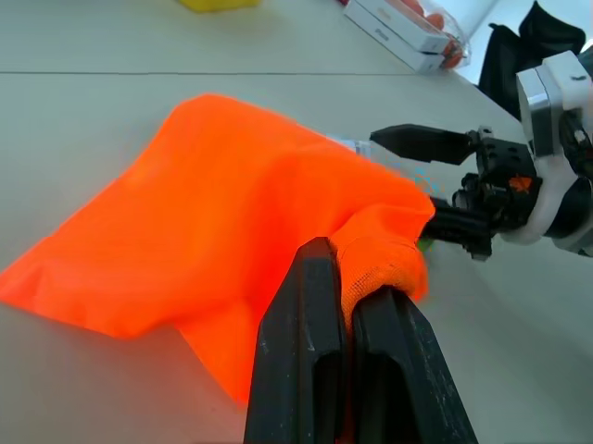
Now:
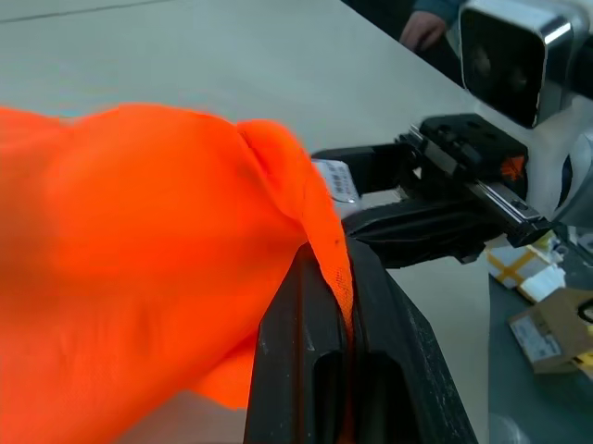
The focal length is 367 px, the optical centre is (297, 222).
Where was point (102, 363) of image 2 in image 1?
hidden
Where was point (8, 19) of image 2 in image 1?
[252, 69]
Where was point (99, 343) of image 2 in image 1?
hidden
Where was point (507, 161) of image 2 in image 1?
moved
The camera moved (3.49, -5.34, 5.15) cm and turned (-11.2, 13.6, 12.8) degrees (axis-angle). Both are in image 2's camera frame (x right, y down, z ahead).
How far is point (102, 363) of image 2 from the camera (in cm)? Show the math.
In image 1: hidden, so can't triangulate
Depth by eye: about 11.3 cm
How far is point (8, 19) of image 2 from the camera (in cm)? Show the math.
In image 1: (252, 69)
Lens distortion: small
With the camera's turn undone = (252, 69) rotated by (11.2, -13.6, -12.8) degrees = (99, -12)
Shift in x = 99 - 8 = 91 px
Pixels from centre = 99 - 297 = -198 px
Depth = (focal length * move right - pixels from centre * move ahead) / shift = (367 * 3.49 - (-198) * 5.15) / 91 = (1280.83 - (-1019.7)) / 91 = 2300.53 / 91 = 25.3 cm
